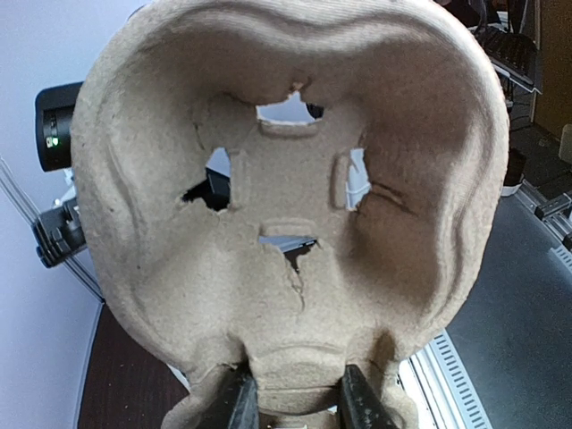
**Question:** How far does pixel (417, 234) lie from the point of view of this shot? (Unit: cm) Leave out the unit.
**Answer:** 8.1

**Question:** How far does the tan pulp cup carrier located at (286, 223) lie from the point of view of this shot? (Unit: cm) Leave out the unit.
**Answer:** 10.5

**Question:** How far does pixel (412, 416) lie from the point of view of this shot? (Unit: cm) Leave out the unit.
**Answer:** 9.2

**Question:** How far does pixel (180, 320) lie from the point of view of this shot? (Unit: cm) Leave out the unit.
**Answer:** 7.9

